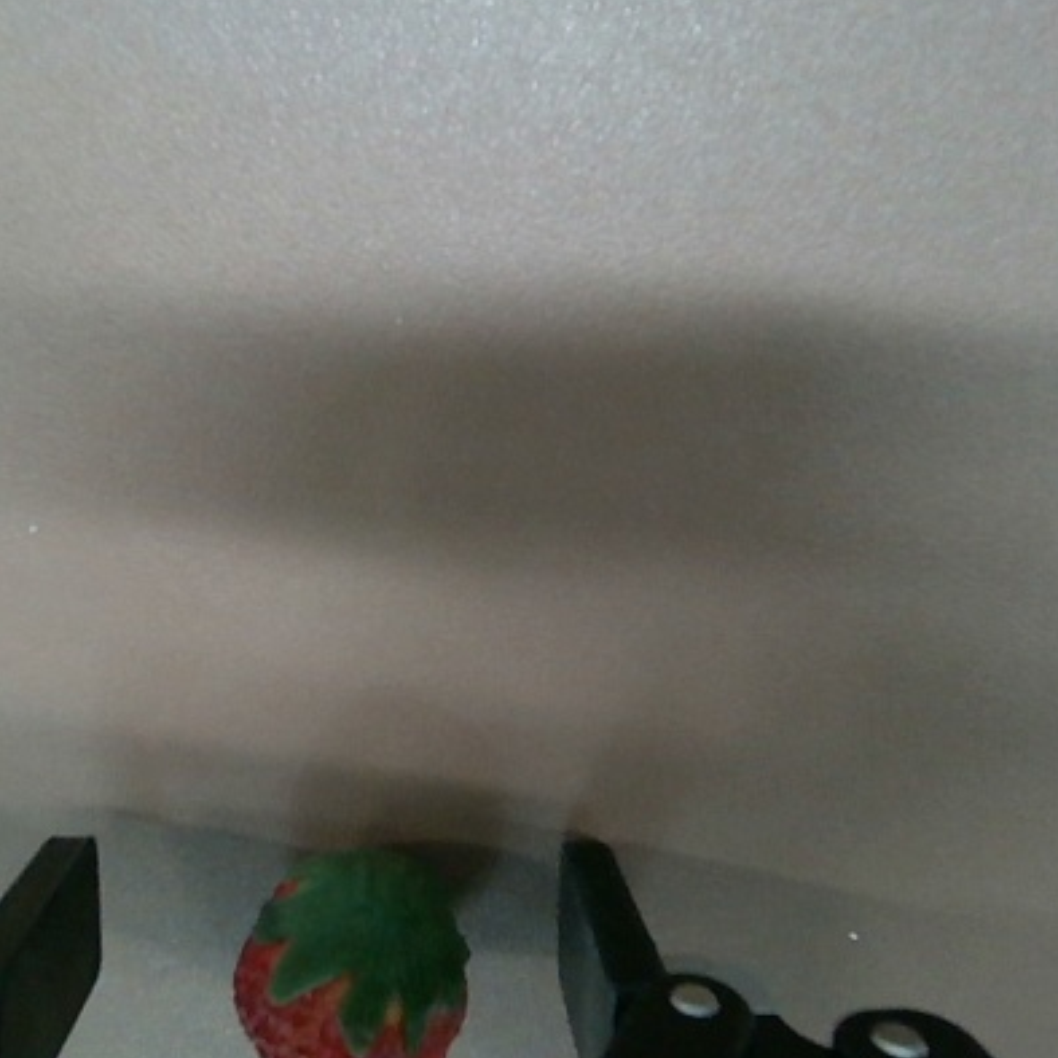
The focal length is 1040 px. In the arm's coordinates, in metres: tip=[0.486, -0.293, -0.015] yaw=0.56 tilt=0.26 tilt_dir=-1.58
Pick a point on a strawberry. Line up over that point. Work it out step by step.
Strawberry: pixel (350, 973)
Where the gripper would land: (326, 883)
Offset right in the picture: about 0.011 m
Offset up in the picture: about 0.016 m, ignoring height (the point only appears below the landing spot because of the viewpoint)
Picture right, in the arm's axes = (cos(yaw), sin(yaw)) = (cos(0.56), sin(0.56)) = (0.847, 0.531)
Picture up, in the arm's axes = (-sin(yaw), cos(yaw)) = (-0.531, 0.847)
Move = offset right * picture right + offset up * picture up = 0.011 * (0.847, 0.531) + 0.016 * (-0.531, 0.847) = (0.001, 0.019) m
Target = tip + move = (0.486, -0.293) + (0.001, 0.019) = (0.487, -0.274) m
Length of the move = sqrt(0.001^2 + 0.019^2) = 0.019 m
Lined up already (within 0.02 m)? 0.019 < 0.02, so yes
